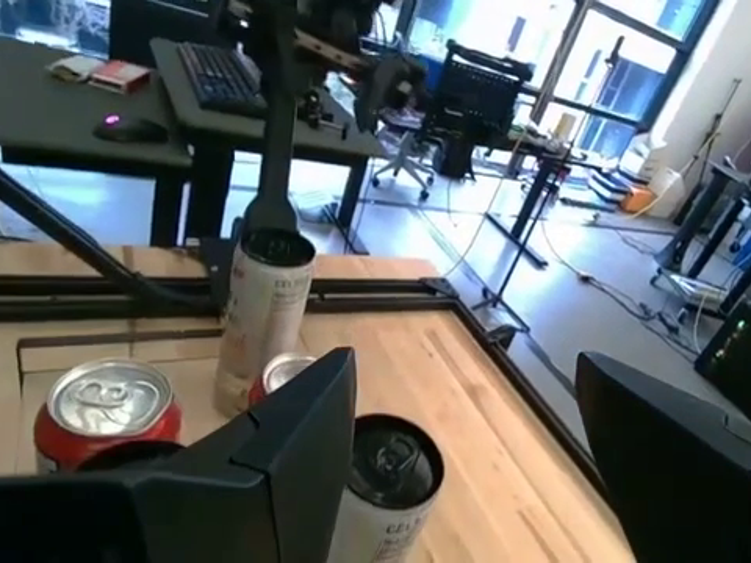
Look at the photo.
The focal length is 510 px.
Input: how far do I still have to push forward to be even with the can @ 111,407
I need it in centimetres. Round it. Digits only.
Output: 12
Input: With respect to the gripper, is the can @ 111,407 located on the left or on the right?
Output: left
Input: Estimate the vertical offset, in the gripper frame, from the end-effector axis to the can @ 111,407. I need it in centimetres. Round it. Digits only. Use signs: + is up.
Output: -9
